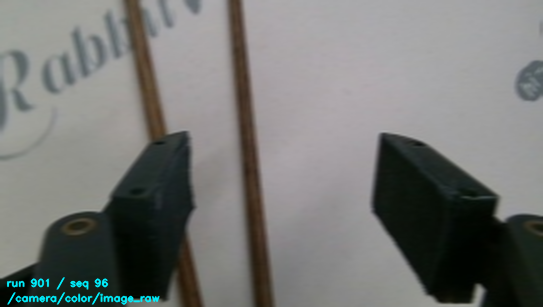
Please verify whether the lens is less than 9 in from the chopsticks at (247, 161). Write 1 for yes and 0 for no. 1
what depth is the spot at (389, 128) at 6.8 in
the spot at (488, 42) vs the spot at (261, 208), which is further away the spot at (488, 42)
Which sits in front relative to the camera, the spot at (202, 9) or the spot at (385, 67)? the spot at (202, 9)
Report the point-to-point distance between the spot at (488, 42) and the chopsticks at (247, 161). 6.1 in
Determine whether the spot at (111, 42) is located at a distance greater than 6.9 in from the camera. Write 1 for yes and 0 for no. 0
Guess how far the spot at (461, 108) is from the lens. 7.5 in
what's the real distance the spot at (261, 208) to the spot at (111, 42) 3.3 in
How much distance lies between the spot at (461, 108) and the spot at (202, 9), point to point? 5.4 in
